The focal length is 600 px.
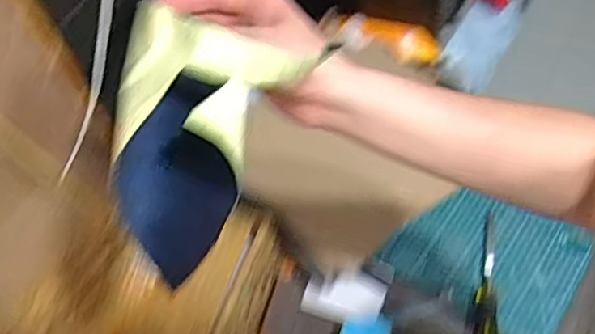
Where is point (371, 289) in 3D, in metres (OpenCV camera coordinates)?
(0.107, 0.178, 0.868)

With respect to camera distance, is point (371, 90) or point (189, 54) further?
point (371, 90)

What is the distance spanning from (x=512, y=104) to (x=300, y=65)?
188 mm

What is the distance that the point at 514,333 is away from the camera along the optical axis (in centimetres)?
81.3

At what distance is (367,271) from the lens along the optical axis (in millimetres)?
879

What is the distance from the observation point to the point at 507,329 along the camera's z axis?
0.817 metres

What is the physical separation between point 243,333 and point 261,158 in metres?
0.228

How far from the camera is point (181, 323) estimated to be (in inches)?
27.99

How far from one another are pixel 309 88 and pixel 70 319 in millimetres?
394

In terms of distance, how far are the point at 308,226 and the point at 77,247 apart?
1.026 ft

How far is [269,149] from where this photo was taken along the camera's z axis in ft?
2.609

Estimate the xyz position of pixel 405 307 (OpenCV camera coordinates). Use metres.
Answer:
(0.153, 0.198, 0.834)

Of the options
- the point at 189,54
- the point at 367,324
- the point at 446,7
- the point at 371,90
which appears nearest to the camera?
the point at 189,54

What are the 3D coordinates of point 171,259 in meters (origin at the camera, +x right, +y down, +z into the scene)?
(-0.073, 0.054, 0.355)

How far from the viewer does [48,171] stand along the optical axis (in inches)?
25.62

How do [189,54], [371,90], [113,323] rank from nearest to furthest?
[189,54], [371,90], [113,323]

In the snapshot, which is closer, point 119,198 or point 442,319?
point 119,198

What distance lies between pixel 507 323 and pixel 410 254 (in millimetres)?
169

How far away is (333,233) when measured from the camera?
850mm

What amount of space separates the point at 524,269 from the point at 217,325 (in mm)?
455

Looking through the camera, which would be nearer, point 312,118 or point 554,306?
point 312,118

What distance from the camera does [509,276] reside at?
0.859 m

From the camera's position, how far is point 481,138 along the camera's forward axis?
441mm
